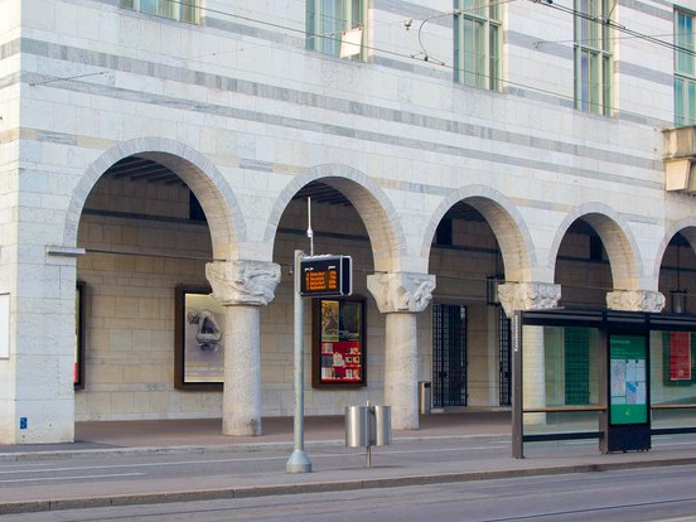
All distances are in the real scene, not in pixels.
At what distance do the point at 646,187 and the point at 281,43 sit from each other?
1356cm

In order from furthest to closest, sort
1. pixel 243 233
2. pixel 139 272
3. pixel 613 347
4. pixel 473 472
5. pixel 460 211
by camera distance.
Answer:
pixel 460 211
pixel 139 272
pixel 243 233
pixel 613 347
pixel 473 472

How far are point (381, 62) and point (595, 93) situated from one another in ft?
27.1

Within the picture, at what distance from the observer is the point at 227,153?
86.8ft

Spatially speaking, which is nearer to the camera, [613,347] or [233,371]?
[613,347]

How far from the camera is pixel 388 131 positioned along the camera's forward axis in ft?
97.4

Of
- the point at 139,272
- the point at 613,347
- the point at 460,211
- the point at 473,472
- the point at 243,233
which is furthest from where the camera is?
the point at 460,211

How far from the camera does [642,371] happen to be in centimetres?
2326

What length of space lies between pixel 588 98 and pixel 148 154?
1454 centimetres

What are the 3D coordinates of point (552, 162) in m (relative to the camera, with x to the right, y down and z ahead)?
(5.46, -2.64, 33.66)

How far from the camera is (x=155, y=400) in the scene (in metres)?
31.5

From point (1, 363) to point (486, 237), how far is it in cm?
2010

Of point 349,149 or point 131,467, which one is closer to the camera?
point 131,467

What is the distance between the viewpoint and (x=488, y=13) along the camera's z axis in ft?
106

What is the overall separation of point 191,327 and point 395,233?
245 inches

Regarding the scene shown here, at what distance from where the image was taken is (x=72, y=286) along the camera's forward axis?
23.9m

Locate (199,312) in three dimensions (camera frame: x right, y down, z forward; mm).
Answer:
(-3841, 1324, 32510)

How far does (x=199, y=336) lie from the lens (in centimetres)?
3249

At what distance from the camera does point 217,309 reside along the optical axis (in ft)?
108

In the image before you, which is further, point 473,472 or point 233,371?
point 233,371

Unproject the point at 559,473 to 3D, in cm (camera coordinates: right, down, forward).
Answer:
(336, 339, 2023)

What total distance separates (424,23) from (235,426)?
35.4 ft

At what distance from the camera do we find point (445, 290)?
38.7 metres
